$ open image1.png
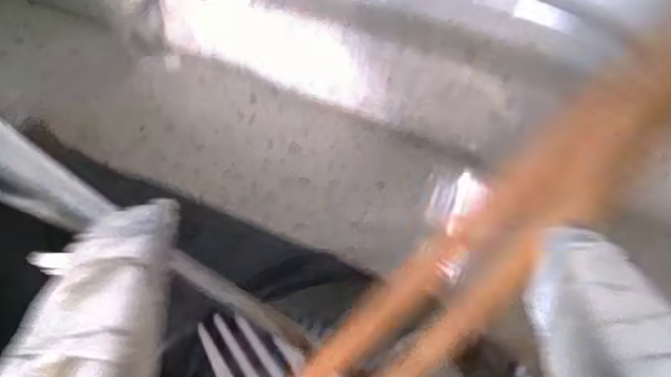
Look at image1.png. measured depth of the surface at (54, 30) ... 0.297 m
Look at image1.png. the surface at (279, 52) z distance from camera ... 0.299 m
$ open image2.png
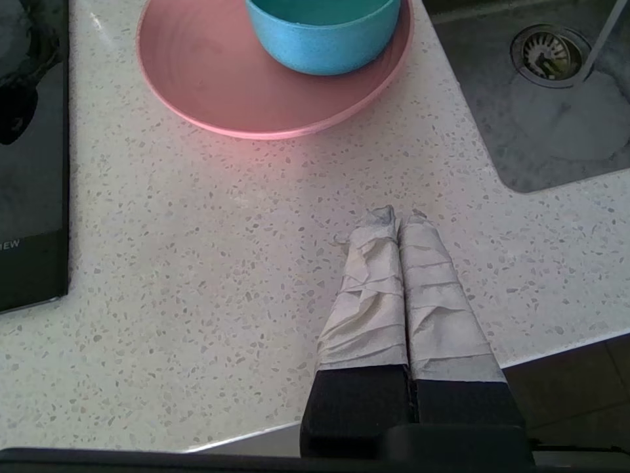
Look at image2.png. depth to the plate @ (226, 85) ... 0.324 m
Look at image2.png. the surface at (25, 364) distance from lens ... 0.274 m
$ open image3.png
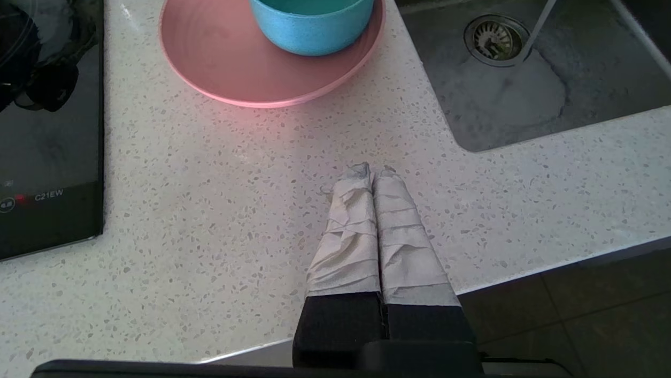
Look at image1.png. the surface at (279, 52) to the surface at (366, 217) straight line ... 0.079 m
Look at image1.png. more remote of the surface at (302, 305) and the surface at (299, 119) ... The surface at (299, 119)
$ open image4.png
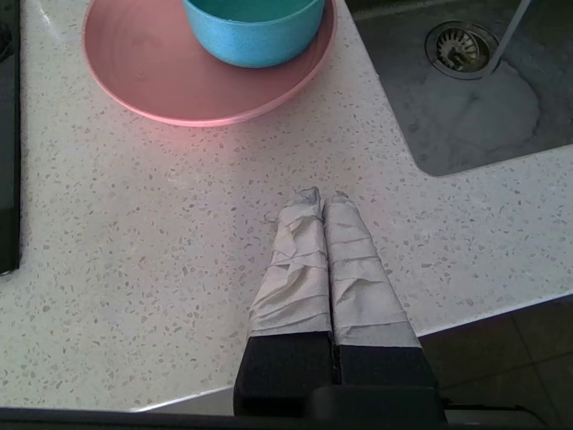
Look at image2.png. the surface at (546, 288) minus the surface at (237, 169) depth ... -0.059 m
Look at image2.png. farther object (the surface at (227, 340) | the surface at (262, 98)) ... The surface at (262, 98)
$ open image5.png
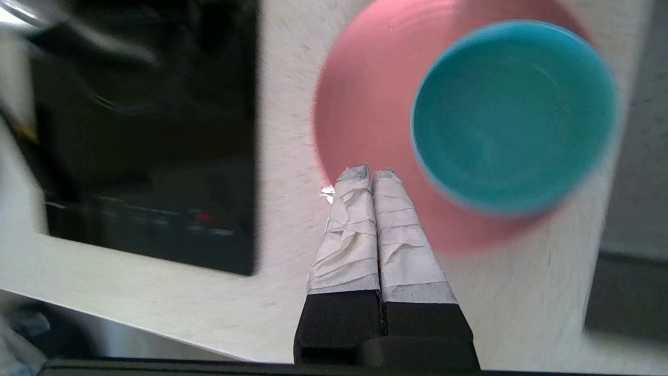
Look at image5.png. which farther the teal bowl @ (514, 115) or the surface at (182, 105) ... The surface at (182, 105)
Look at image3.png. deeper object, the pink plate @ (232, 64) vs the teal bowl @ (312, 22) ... The pink plate
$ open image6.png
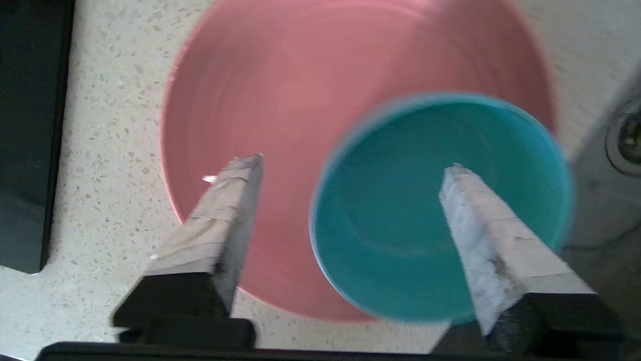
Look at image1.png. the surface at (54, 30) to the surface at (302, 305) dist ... 0.148 m
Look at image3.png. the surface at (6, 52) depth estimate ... 0.329 m
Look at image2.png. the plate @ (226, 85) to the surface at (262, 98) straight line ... 0.031 m
